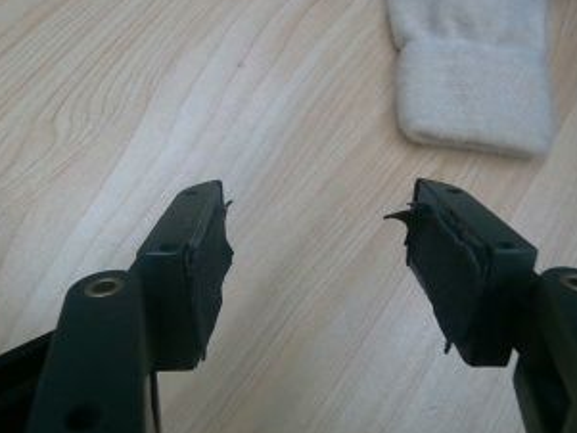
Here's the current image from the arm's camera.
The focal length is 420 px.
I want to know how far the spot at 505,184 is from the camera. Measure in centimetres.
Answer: 19.6
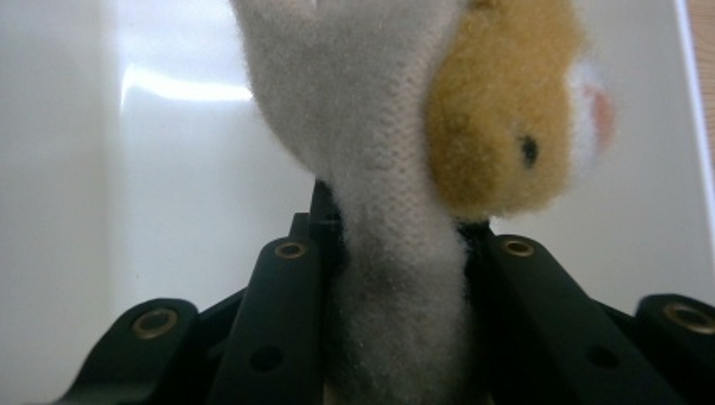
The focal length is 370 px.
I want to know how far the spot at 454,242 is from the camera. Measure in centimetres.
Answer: 7.7
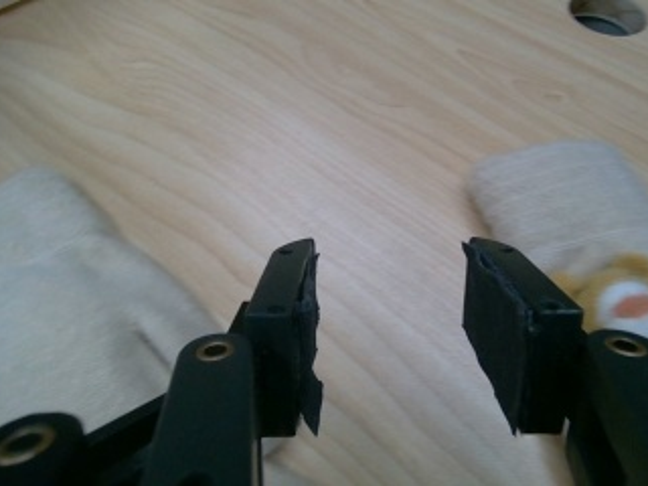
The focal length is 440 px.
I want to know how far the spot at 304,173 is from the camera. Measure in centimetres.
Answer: 21.1
